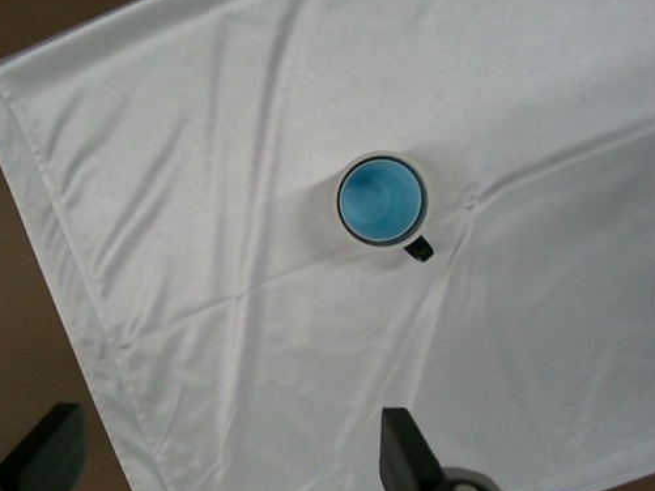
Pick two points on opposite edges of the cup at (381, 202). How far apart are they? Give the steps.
Physical size: about 9.0 cm
Edges: (377, 151), (386, 246)
Apparent size = sqrt((386 - 377)^2 + (246 - 151)^2) = 95 px
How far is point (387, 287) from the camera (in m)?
0.568
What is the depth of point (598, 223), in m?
0.552
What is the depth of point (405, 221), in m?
0.492
